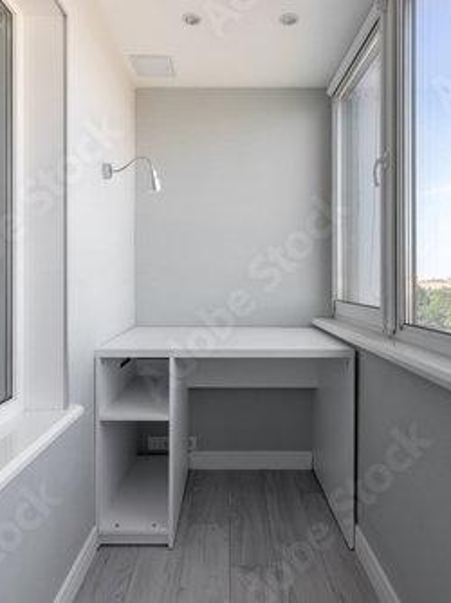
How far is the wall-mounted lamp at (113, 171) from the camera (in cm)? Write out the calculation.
Opposite edges: (101, 167), (161, 183)
Actual size ≈ 28.9 cm
Size in the image = sqrt((161 - 101)^2 + (183 - 167)^2) = 62 px
Focal length ≈ 440 px
Distance from the camera = focal length * actual size / size in the image = 440 * 28.9 / 62 = 205.1 cm
